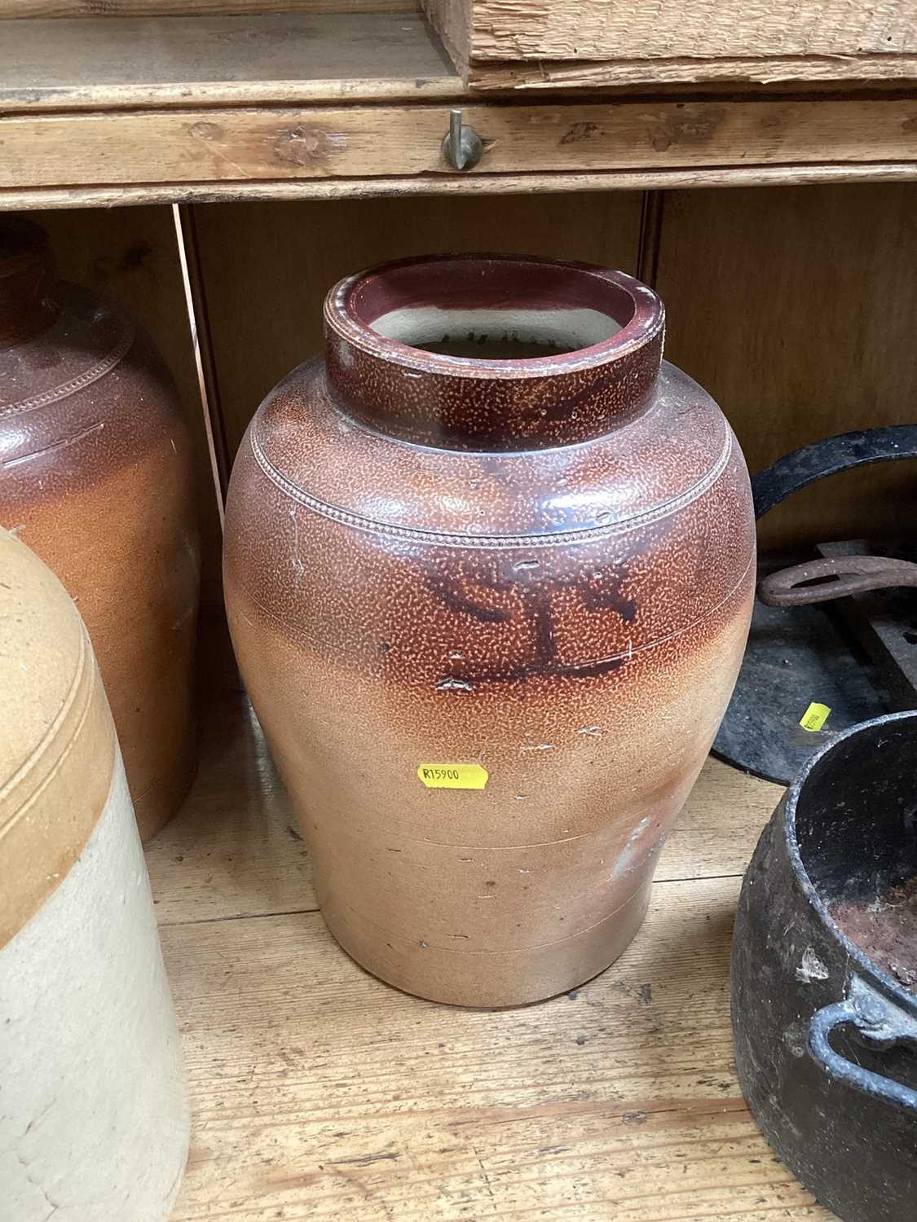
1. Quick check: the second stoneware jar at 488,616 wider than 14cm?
Yes
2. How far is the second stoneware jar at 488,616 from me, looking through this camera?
0.667m
